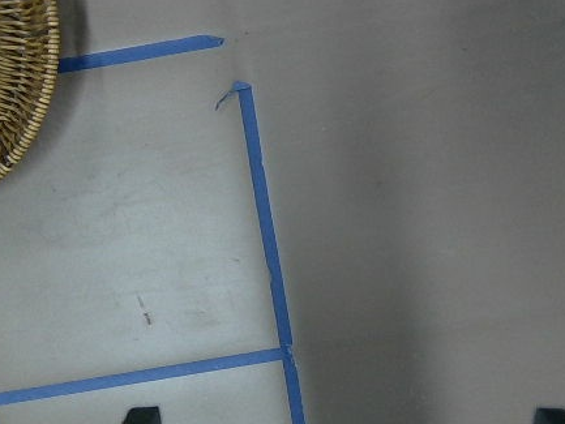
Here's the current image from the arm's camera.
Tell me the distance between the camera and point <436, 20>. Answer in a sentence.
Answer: In this image, the depth of point <436, 20> is roughly 16.9 in.
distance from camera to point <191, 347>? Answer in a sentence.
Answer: From where the picture was taken, point <191, 347> is about 18.4 in away.
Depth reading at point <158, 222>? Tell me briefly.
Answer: The picture puts point <158, 222> at a depth of 17.8 in.
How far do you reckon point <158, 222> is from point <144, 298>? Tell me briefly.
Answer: The straight-line distance between point <158, 222> and point <144, 298> is 2.3 in.
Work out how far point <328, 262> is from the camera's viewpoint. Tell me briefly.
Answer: In camera coordinates, point <328, 262> has a depth of 18.0 in.
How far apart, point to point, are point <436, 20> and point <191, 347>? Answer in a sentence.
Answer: Measured in 3D, the distance from point <436, 20> to point <191, 347> is 11.9 in.
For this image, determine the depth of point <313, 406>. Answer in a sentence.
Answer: The estimated depth of point <313, 406> from the camera is 18.7 in.
